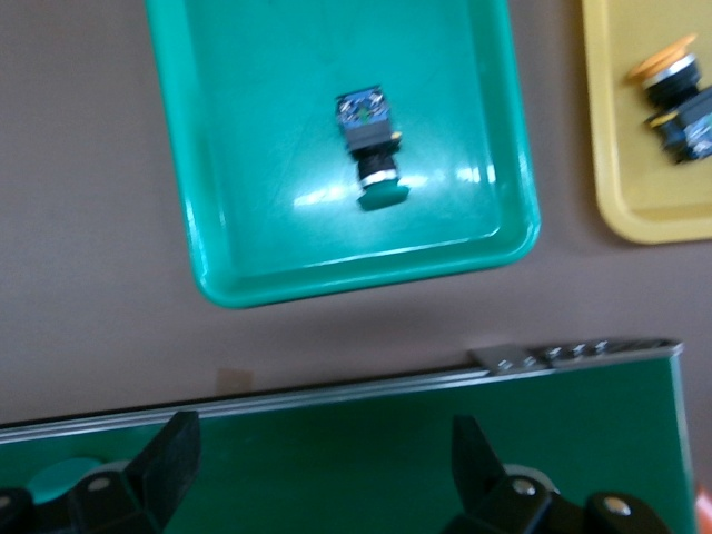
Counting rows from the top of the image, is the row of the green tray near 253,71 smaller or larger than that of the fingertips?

smaller

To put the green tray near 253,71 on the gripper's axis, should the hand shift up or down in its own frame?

up

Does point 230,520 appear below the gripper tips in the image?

yes

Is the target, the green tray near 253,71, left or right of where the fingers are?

left

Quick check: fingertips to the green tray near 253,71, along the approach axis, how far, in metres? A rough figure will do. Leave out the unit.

0.19

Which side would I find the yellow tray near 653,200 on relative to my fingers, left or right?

right

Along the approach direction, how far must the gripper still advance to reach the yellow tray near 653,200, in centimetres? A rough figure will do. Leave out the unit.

16

